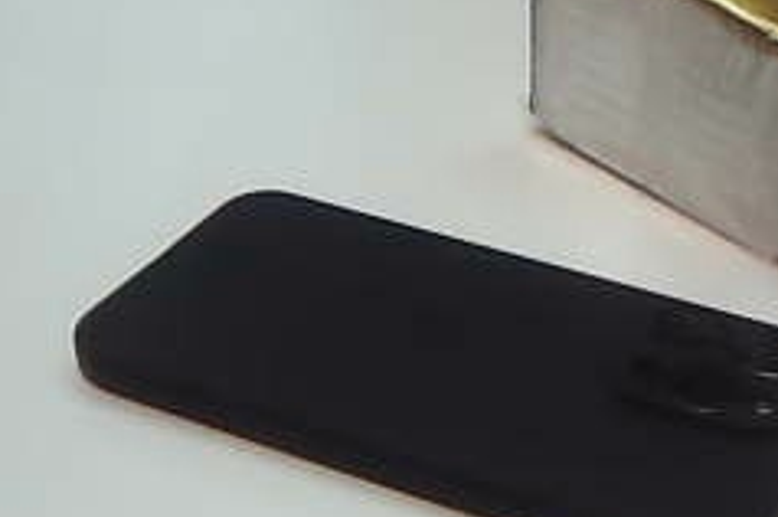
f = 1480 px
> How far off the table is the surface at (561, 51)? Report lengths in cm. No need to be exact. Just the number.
3
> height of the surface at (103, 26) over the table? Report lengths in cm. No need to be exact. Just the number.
0
